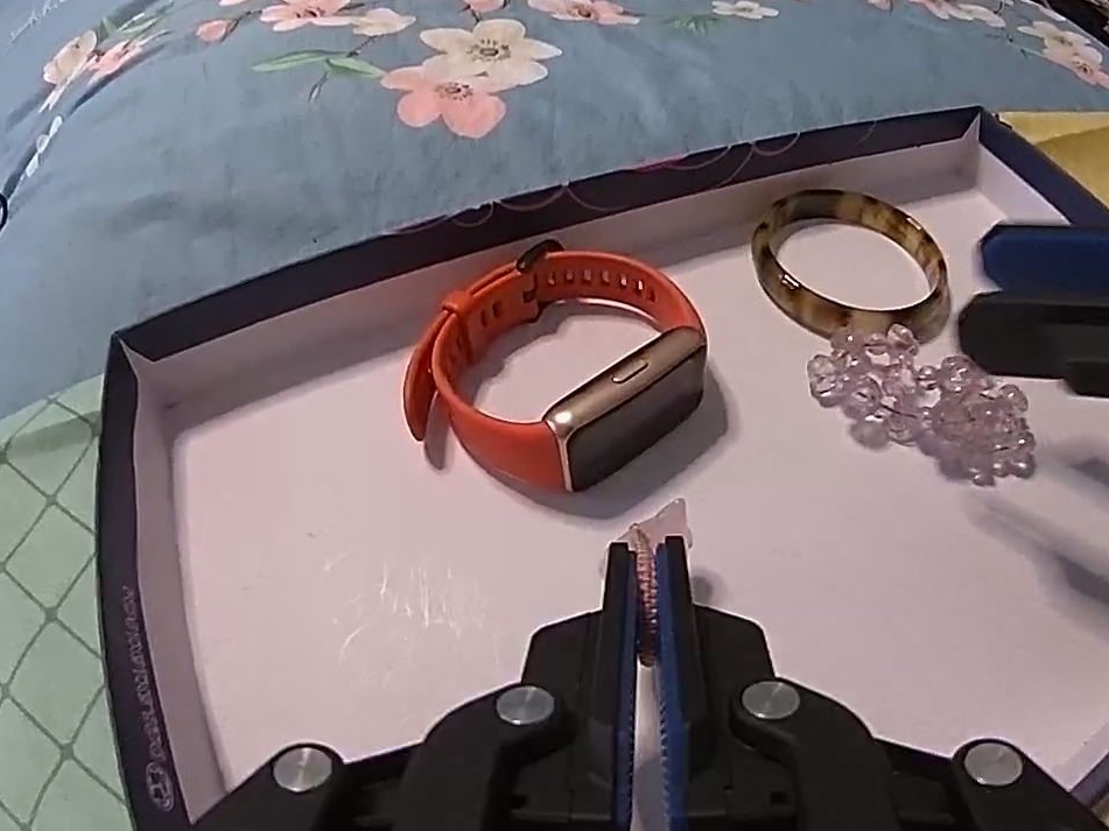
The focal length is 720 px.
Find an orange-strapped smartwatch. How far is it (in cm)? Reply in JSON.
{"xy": [596, 429], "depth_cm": 14.9}
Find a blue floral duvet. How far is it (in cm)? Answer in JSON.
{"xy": [383, 8], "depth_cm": 47.3}
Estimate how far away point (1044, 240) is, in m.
0.136
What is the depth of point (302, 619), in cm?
13.8
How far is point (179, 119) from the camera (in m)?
0.349
